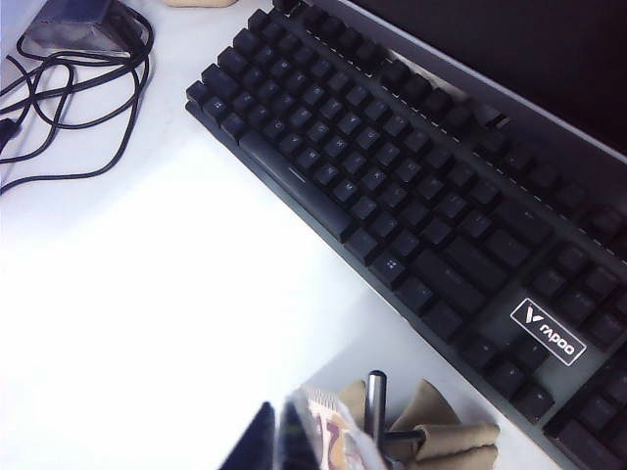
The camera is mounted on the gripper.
- Grasp planning: width of the white logo plate?
- 16 mm
- Checking: how far is the white logo plate from my camera right now?
- 261 mm
